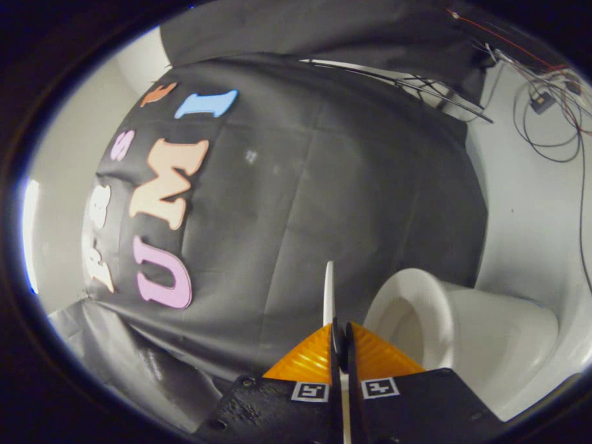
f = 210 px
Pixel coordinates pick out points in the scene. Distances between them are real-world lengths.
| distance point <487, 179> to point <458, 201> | 15.4 cm |
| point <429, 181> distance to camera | 54.1 cm |
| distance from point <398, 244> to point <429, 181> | 25.2 cm |
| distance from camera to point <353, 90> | 57.4 cm |
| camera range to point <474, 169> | 52.9 cm |
